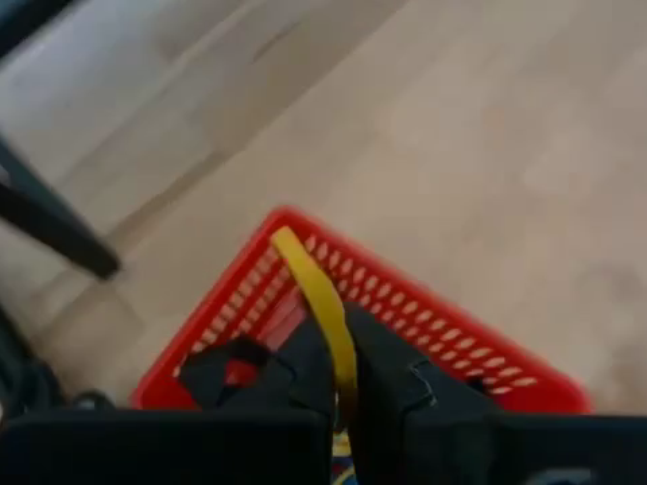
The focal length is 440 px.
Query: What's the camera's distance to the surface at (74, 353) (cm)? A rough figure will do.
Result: 24 cm
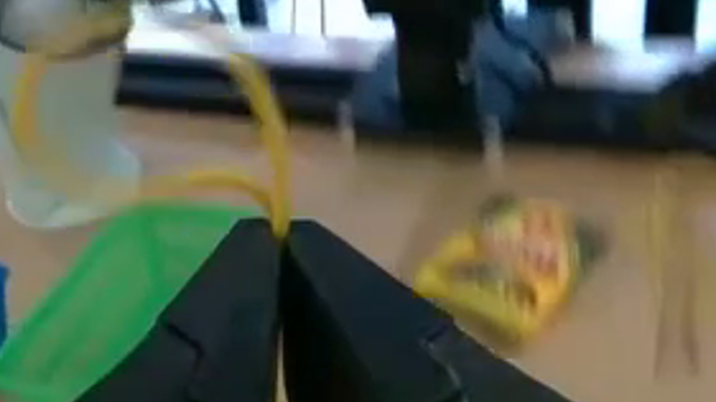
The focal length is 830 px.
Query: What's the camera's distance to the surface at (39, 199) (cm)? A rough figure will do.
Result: 56 cm
